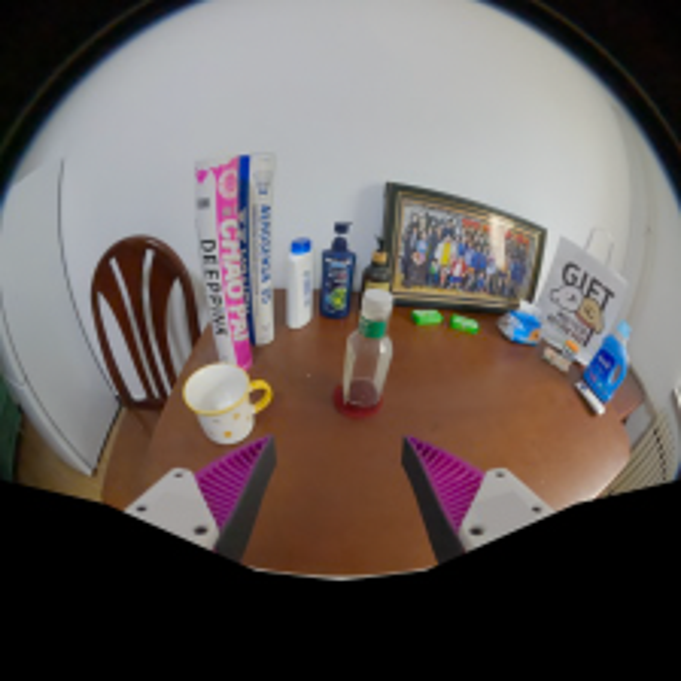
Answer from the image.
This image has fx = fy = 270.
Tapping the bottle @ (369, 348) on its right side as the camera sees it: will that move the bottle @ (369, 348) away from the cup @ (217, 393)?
no

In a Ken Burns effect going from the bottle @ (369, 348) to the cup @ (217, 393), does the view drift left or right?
left

